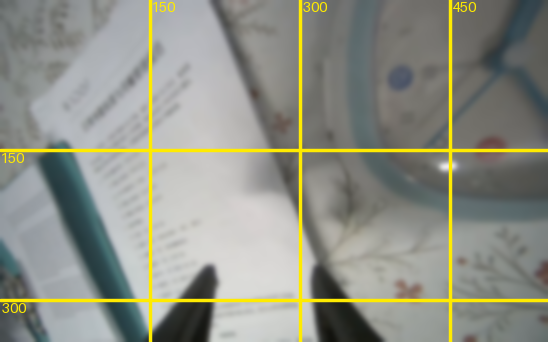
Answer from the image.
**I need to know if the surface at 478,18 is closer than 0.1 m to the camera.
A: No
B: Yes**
B: Yes

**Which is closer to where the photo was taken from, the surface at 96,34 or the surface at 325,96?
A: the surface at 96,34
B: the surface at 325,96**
B: the surface at 325,96

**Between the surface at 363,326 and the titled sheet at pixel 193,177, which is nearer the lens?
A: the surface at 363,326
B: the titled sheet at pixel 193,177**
A: the surface at 363,326

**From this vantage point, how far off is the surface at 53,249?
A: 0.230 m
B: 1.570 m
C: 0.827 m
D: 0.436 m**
A: 0.230 m

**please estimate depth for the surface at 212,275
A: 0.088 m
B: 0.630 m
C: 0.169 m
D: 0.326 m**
A: 0.088 m

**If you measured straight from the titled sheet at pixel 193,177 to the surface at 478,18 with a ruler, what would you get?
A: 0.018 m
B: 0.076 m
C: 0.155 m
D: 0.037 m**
C: 0.155 m

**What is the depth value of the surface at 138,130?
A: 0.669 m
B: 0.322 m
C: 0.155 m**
C: 0.155 m

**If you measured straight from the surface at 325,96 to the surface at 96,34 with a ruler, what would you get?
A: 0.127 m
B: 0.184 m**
B: 0.184 m

